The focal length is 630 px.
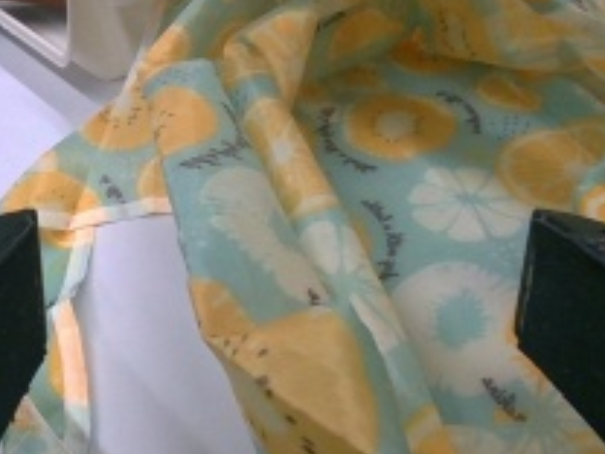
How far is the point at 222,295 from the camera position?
110 mm

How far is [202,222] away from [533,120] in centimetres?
18.5

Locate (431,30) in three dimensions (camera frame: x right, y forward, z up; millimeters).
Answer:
(56, 283, 86)

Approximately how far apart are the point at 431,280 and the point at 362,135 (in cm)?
8.1

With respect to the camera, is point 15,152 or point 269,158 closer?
point 269,158

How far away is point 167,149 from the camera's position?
152 millimetres

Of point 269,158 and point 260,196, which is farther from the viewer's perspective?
point 269,158

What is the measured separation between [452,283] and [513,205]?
0.043 metres

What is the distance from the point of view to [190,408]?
189mm

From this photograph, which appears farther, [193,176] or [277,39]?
[277,39]

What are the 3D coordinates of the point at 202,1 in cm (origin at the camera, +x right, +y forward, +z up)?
(-4.0, 24.1, 8.8)

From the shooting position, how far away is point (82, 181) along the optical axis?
0.819 feet

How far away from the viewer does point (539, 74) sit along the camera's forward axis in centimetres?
27.0

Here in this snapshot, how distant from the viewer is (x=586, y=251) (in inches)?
3.47

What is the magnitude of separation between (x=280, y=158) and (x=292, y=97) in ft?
0.140

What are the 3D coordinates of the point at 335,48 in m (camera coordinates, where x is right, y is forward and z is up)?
(0.014, 0.280, 0.079)

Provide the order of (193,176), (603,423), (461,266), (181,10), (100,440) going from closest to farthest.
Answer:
(603,423) < (193,176) < (100,440) < (461,266) < (181,10)

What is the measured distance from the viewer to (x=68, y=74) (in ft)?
1.089

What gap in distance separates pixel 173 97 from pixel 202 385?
0.288 ft

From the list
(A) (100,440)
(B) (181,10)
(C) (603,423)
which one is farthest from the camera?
(B) (181,10)

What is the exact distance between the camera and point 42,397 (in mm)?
188

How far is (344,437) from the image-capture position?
85mm

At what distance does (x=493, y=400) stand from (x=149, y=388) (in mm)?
100
